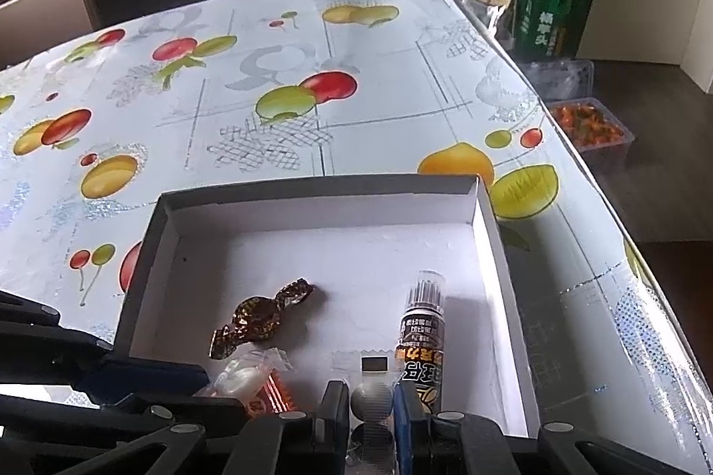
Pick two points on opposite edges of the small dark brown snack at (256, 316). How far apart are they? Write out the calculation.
True size ≈ 2.3 cm
Edges: (241, 302), (273, 332)
Size in the image = √((273 − 241)² + (332 − 302)²) = 44 px
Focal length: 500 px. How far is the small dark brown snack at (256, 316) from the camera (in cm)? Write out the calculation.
Distance from the camera = focal length × true size / size in the image = 500 × 2.3 / 44 = 26.1 cm
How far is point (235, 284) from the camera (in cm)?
27.9
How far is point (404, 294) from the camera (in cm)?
27.1
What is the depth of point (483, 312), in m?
0.260
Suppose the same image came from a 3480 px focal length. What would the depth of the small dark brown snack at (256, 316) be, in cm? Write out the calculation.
Distance from the camera = focal length × true size / size in the image = 3480 × 2.3 / 44 = 181.9 cm
